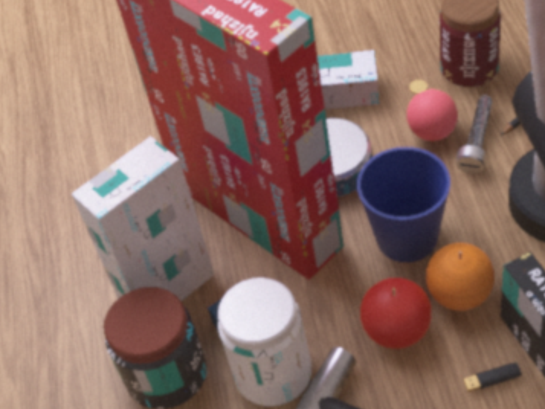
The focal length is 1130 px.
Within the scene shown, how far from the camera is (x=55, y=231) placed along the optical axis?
46.66 inches

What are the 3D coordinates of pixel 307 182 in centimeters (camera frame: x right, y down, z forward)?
(3.1, -2.0, 100.6)

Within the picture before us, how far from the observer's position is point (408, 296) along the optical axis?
100.7 cm

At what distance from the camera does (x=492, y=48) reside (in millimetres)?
1189

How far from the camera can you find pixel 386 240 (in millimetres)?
1072

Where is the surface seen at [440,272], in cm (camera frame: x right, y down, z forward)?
(15.4, 6.2, 102.7)

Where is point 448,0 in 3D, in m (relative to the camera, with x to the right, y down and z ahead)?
(0.184, -0.214, 1.179)

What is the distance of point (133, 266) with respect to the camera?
3.360ft

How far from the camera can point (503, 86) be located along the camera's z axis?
1228 millimetres

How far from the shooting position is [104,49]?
4.416ft

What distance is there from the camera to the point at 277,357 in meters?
0.956

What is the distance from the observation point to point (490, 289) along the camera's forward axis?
1.034 metres
